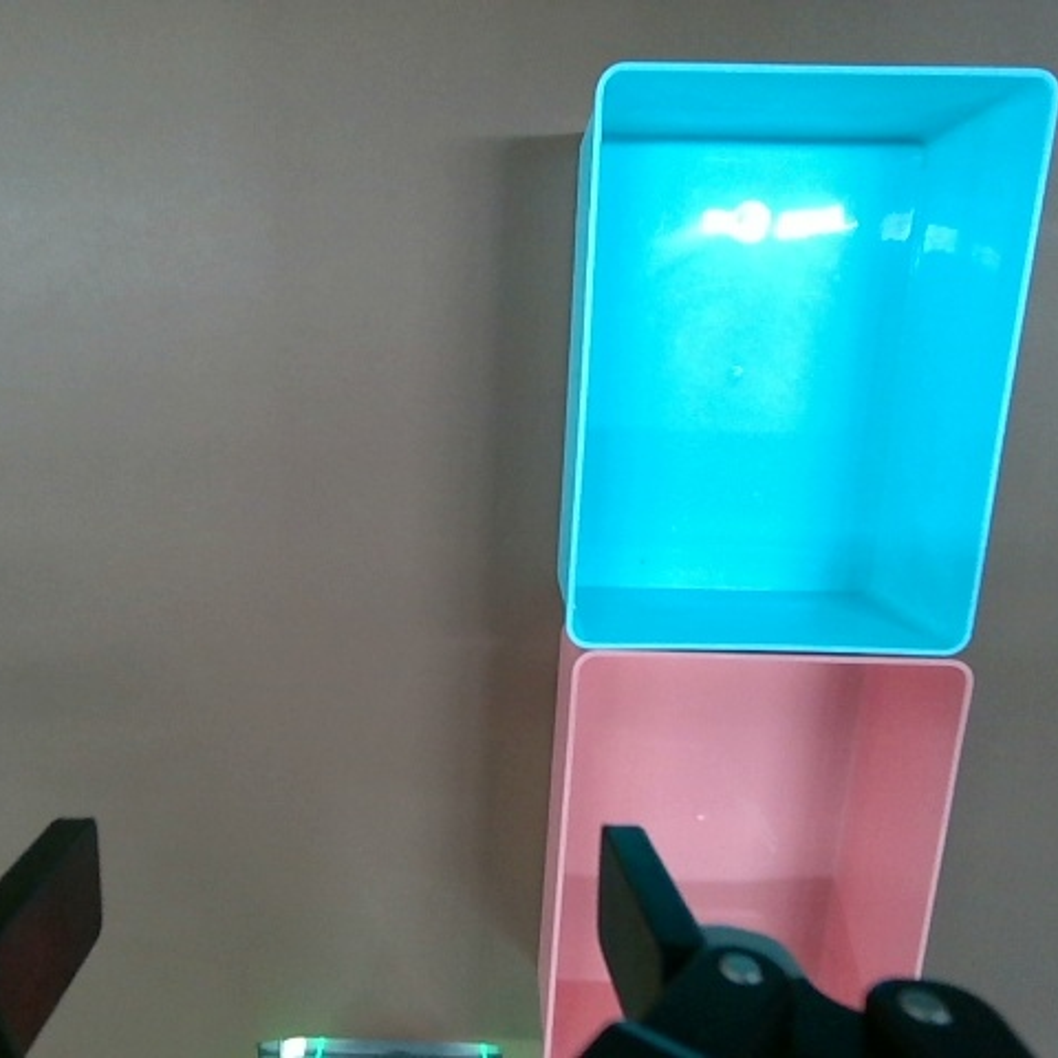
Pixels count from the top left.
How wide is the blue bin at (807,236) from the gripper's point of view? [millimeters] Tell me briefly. In reality, the blue bin at (807,236) is 246 mm wide.
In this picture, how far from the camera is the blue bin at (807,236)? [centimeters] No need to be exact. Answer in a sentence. In camera coordinates, the blue bin at (807,236) has a depth of 55 cm.
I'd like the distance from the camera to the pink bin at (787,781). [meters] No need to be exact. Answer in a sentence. From where the picture was taken, the pink bin at (787,781) is about 0.63 m away.
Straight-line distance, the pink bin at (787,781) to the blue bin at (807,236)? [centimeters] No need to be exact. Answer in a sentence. A string stretched from the pink bin at (787,781) to the blue bin at (807,236) would measure 38 cm.
